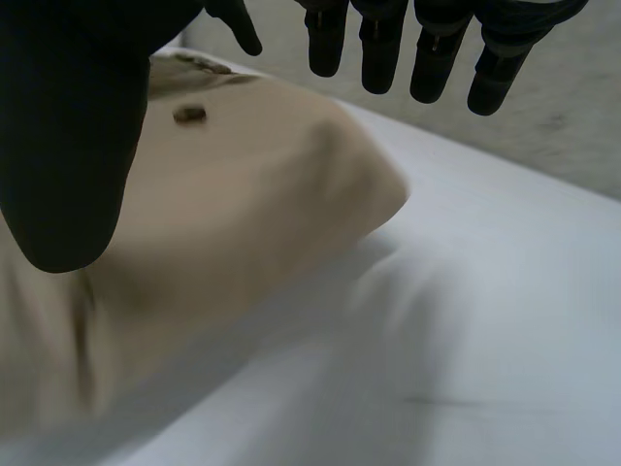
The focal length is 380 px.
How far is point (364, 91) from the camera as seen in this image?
0.679 metres

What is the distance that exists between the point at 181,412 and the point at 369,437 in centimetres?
7.4

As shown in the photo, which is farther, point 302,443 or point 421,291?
point 421,291

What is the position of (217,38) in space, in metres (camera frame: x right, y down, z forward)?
(-0.195, -0.419, 0.831)

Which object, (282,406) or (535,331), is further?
(535,331)

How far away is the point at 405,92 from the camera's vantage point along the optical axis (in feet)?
2.096

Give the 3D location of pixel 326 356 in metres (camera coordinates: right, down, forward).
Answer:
(0.009, 0.060, 0.182)

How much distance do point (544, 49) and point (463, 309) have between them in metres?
0.462

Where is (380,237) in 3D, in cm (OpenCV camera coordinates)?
(5.6, 0.6, 28.9)

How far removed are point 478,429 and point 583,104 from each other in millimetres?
520

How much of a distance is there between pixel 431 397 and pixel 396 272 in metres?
0.094

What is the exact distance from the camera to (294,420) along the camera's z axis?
15.2 cm

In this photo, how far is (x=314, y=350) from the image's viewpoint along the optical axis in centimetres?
18.4

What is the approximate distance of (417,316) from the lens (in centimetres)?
21.9

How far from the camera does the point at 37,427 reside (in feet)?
0.431

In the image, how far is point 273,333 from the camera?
188 mm

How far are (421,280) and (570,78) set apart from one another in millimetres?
444

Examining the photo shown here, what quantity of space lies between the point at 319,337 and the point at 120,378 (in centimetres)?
9.1

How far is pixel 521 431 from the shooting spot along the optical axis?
0.548 ft

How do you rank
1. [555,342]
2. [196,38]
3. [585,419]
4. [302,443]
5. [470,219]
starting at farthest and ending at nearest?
[196,38] → [470,219] → [555,342] → [585,419] → [302,443]

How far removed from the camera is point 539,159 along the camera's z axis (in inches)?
21.97

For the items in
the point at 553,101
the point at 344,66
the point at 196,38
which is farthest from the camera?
the point at 196,38

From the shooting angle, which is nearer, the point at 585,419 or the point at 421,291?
the point at 585,419
